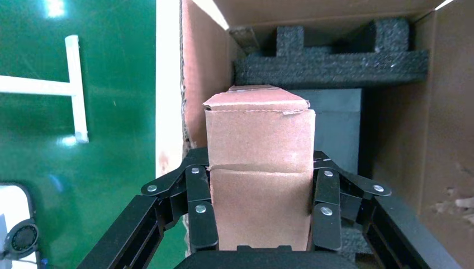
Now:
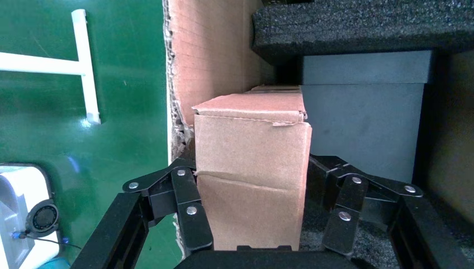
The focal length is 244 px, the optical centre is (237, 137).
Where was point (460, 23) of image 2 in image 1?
[370, 75]
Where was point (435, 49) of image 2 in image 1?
[363, 88]
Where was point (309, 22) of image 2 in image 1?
[273, 70]
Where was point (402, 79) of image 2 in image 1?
[343, 108]
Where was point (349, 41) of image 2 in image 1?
[301, 83]
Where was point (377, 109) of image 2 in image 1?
[327, 130]
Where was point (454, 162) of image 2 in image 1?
[383, 169]
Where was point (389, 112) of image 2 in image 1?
[337, 132]
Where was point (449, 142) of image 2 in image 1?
[379, 154]
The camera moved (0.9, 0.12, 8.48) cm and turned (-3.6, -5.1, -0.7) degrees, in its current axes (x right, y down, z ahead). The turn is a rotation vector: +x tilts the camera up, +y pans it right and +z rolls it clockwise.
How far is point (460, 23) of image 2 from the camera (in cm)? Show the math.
In image 1: (370, 75)
Lens distortion: small
Without the rotation = (370, 75) rotated by (3.6, 5.1, 0.7) degrees = (404, 56)
Shift in x = 404 - 460 = -56 px
Pixels from centre = 404 - 237 = 167 px
Depth = (focal length * move right - pixels from centre * move ahead) / shift = (244 * 0.9 - 167 * 8.48) / (-56) = (219.6 - 1416.16) / (-56) = -1196.56 / (-56) = 21.4 cm
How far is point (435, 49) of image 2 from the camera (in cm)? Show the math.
In image 1: (363, 88)
Lens distortion: small
Without the rotation = (363, 88) rotated by (3.6, 5.1, 0.7) degrees = (395, 71)
Shift in x = 395 - 435 = -40 px
Pixels from centre = 395 - 237 = 158 px
Depth = (focal length * move right - pixels from centre * move ahead) / shift = (244 * 0.9 - 158 * 8.48) / (-40) = (219.6 - 1339.84) / (-40) = -1120.24 / (-40) = 28.0 cm
